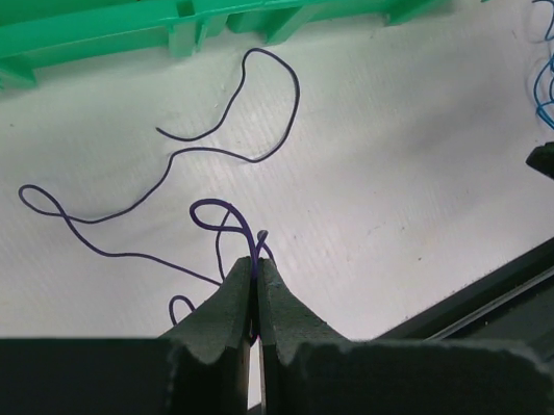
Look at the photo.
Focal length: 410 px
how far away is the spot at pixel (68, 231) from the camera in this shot Relative to the camera, the spot at pixel (68, 231) sits at a depth of 24.1 cm.
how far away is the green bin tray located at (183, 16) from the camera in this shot Relative to the camera, the green bin tray located at (183, 16) sits at a depth of 17.2 cm.
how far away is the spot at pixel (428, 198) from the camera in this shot Relative to the camera, the spot at pixel (428, 198) sits at a depth of 31.0 cm.
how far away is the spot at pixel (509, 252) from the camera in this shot Relative to the camera, the spot at pixel (509, 252) sits at a depth of 33.9 cm.
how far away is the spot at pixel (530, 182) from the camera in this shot Relative to the camera, the spot at pixel (530, 182) sits at a depth of 33.6 cm.
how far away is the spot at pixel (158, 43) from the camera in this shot Relative to the camera, the spot at pixel (158, 43) sits at a depth of 23.1 cm.
